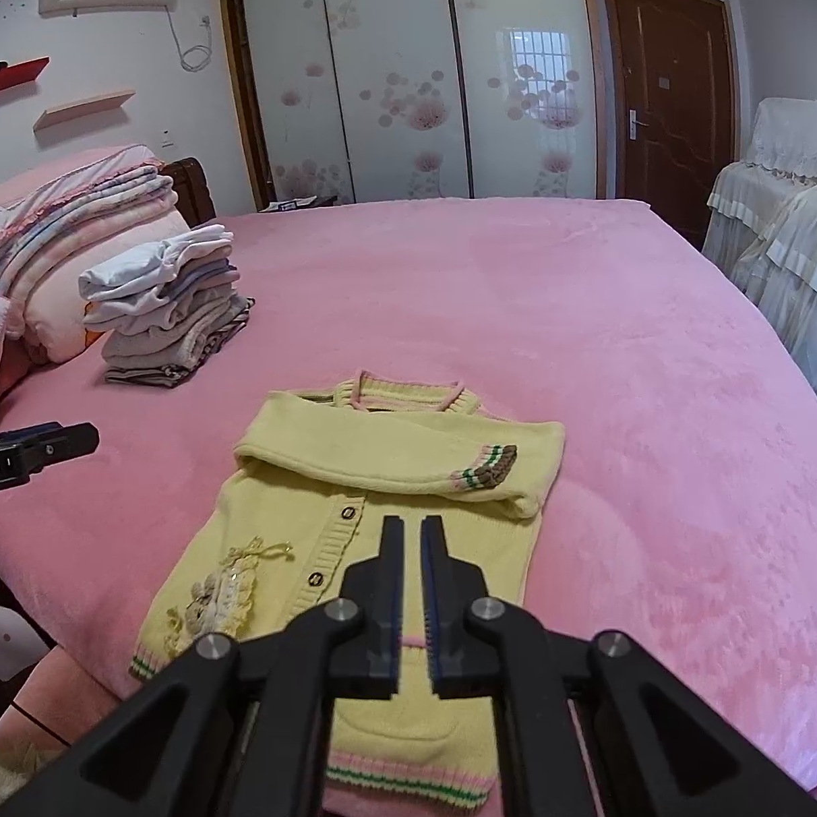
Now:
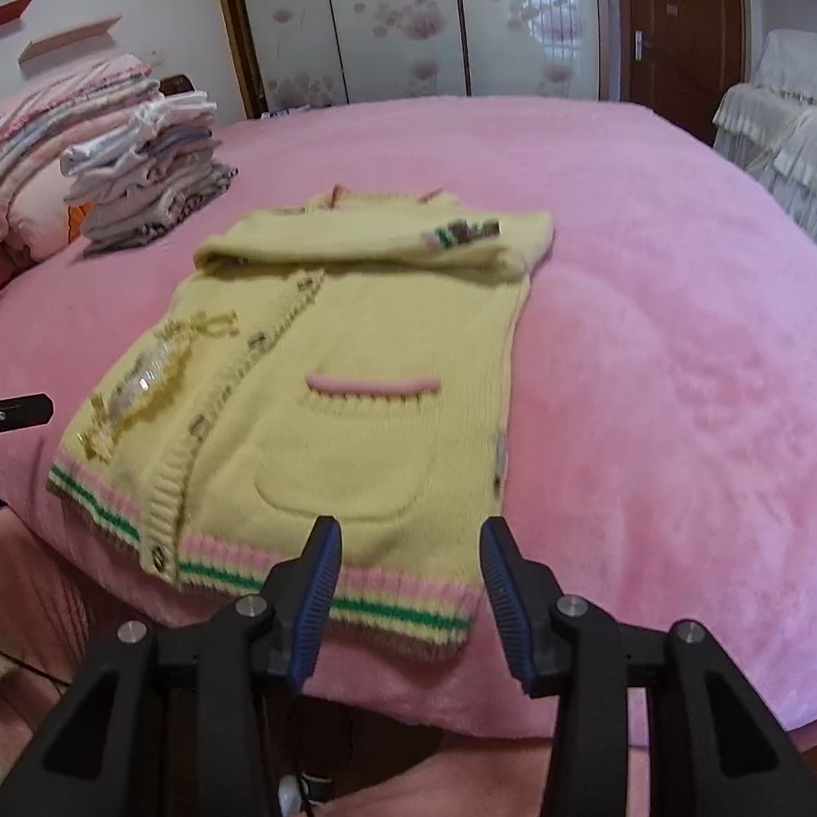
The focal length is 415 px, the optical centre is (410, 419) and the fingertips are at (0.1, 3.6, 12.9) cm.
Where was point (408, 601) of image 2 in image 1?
[450, 784]
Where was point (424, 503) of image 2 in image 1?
[460, 731]
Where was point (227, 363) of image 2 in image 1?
[292, 599]
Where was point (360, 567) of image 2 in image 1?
[418, 765]
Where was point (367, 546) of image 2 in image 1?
[423, 755]
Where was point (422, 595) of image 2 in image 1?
[459, 781]
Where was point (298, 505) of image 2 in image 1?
[371, 728]
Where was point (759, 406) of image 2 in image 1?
[718, 618]
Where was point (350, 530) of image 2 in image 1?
[410, 745]
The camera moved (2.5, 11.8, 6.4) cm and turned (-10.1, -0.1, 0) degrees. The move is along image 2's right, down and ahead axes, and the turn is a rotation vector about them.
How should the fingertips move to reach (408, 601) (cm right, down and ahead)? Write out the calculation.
In image 1: (450, 784)
Lens distortion: too large to triangulate
Depth by eye ≈ 14.6 cm
Right of the camera ≈ -0.1 cm
Down from the camera ≈ 6.9 cm
Offset = (right, down, depth) − fingertips = (-0.1, 6.9, 14.6) − (0.1, 3.6, 12.9) = (-0.2, 3.3, 1.7) cm
Would closing now pinch that exact spot? no
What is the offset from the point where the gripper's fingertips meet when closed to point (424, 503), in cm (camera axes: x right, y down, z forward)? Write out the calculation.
In image 1: (460, 731)
Lens distortion: too large to triangulate
Depth by eye ≈ 16.4 cm
Right of the camera = (x − centre x) × depth ÷ focal length = (424 − 410) × 16.4 ÷ 415 = 0.6 cm
Down from the camera = (y − centre y) × depth ÷ focal length = (503 − 419) × 16.4 ÷ 415 = 3.3 cm
Offset = (right, down, depth) − fingertips = (0.6, 3.3, 16.4) − (0.1, 3.6, 12.9) = (0.5, -0.3, 3.5) cm
Would closing now pinch that exact spot? no
